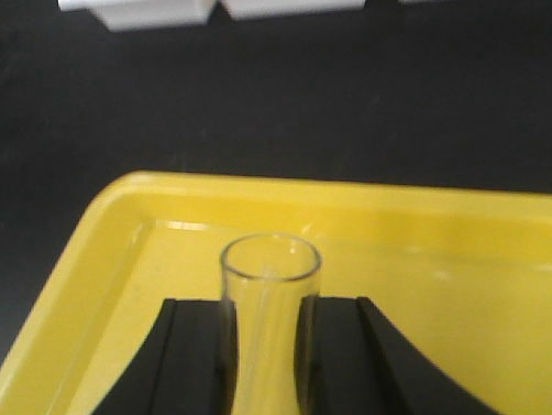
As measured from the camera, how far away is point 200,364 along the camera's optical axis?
8.8 cm

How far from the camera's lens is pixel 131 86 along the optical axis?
50.9cm

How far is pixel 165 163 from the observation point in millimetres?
428

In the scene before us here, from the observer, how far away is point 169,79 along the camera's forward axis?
1.603ft

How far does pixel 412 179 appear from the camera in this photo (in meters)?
0.324

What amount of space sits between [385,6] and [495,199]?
0.222 m

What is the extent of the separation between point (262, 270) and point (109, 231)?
0.906 feet

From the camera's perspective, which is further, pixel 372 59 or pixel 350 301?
pixel 372 59

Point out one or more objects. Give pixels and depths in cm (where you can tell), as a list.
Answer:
- yellow tray (440, 277): 28.4 cm
- slim transparent container (271, 270)

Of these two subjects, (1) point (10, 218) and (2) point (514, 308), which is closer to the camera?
(2) point (514, 308)

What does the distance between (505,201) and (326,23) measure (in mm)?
242

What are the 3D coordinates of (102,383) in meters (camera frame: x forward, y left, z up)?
(0.341, 0.108, -0.110)

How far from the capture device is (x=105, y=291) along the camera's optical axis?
365 mm

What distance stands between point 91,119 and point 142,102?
0.058m

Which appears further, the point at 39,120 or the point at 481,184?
the point at 39,120

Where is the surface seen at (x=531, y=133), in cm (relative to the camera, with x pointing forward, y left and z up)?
(31.1, -14.4, 4.2)

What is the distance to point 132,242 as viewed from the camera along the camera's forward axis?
38.1cm

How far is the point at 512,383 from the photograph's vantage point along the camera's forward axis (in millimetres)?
248
